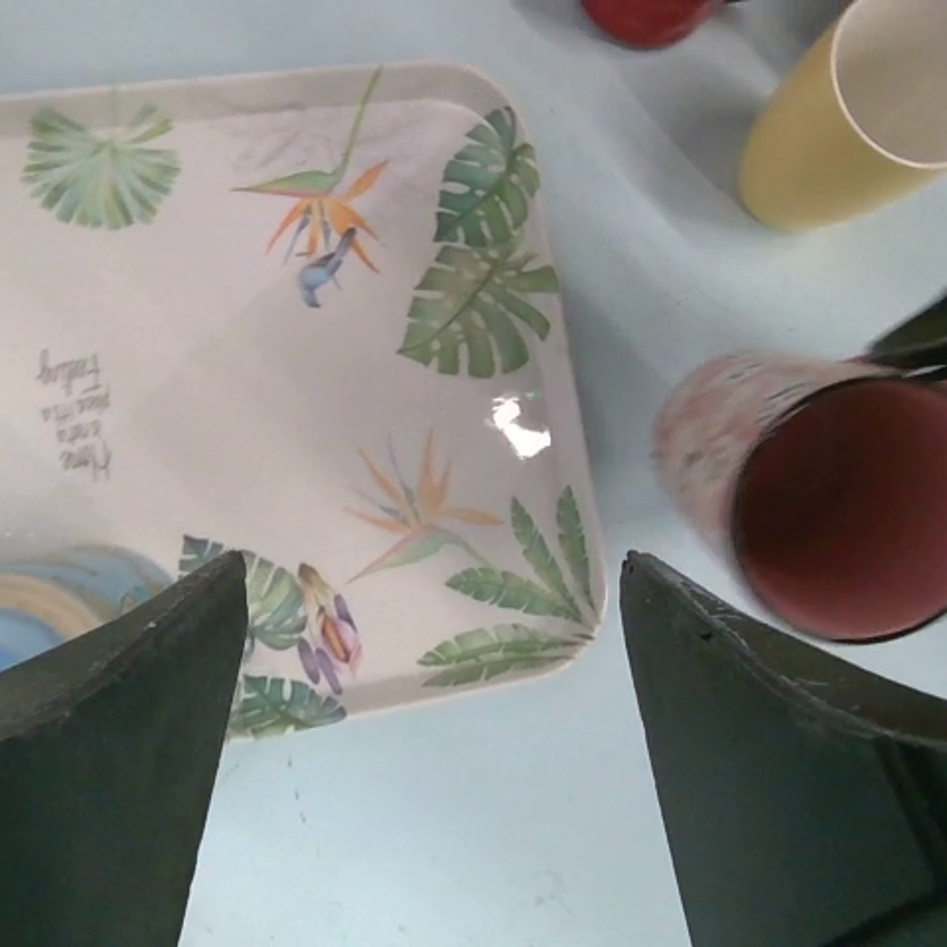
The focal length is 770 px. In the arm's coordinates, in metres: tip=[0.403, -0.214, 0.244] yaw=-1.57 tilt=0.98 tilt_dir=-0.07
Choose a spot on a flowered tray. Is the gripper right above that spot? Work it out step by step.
Flowered tray: pixel (180, 324)
Where the gripper would land: (387, 561)
Error right in the picture: about -0.099 m
Error up in the picture: about 0.111 m
Picture right, in the arm's axes = (cos(yaw), sin(yaw)) = (cos(-1.57), sin(-1.57)) = (0.001, -1.000)
Picture up, in the arm's axes = (-sin(yaw), cos(yaw)) = (1.000, 0.001)
Move = error right * picture right + error up * picture up = -0.099 * (0.001, -1.000) + 0.111 * (1.000, 0.001) = (0.111, 0.099) m
Target = tip + move = (0.403, -0.214) + (0.111, 0.099) = (0.514, -0.115) m
Length of the move = sqrt(0.111^2 + 0.099^2) = 0.149 m
Lined up (within 0.02 m)? 0.149 >= 0.02, so no
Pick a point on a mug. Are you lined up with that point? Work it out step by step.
Mug: pixel (906, 87)
Where the gripper would land: (387, 561)
Error right in the picture: about 0.239 m
Error up in the picture: about 0.219 m
Picture right, in the arm's axes = (cos(yaw), sin(yaw)) = (cos(-1.57), sin(-1.57)) = (0.001, -1.000)
Picture up, in the arm's axes = (-sin(yaw), cos(yaw)) = (1.000, 0.001)
Move = error right * picture right + error up * picture up = 0.239 * (0.001, -1.000) + 0.219 * (1.000, 0.001) = (0.219, -0.239) m
Target = tip + move = (0.403, -0.214) + (0.219, -0.239) = (0.622, -0.453) m
Length of the move = sqrt(0.219^2 + (-0.239)^2) = 0.324 m
Lined up (within 0.02 m)? 0.324 >= 0.02, so no
